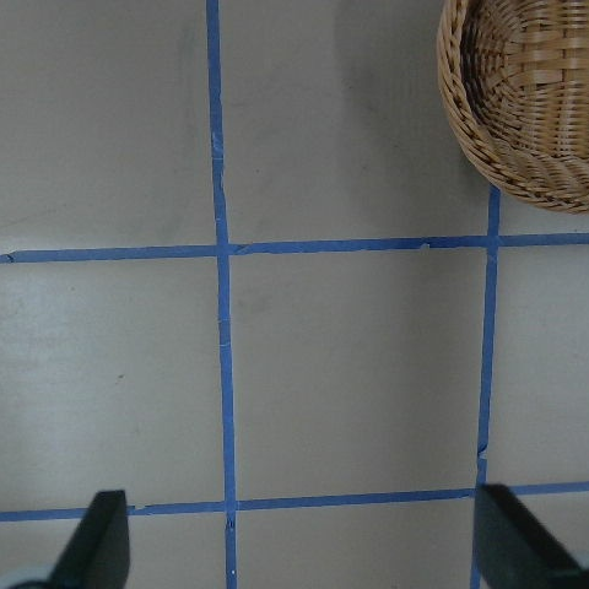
[request] how far to strafe and how far to raise or lower to aim at the basket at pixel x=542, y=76
Give it in cm.
[reply] right by 22.1 centimeters; up by 20.0 centimeters
[request] tcp to the basket along the approach axis, how far
Give it in cm.
[reply] around 32.7 centimeters
